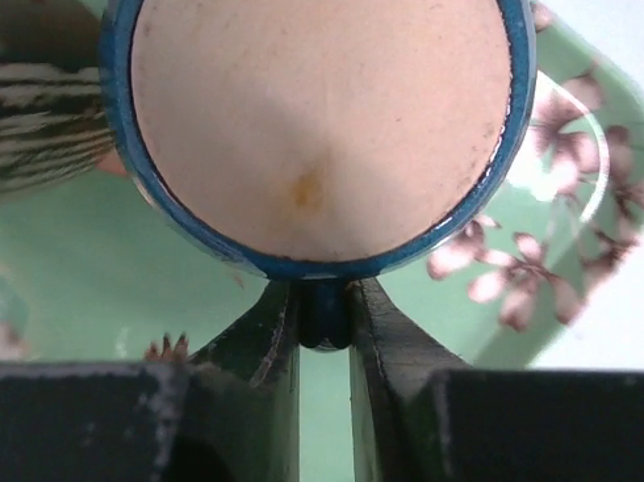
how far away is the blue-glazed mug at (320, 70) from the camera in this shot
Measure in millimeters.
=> about 103 millimeters
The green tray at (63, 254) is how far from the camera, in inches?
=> about 7.4 inches
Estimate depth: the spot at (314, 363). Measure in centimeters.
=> about 20.7 centimeters
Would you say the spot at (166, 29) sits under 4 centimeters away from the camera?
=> no
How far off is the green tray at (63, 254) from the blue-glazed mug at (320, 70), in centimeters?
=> about 13.2 centimeters
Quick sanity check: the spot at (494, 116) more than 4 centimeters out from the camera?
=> yes
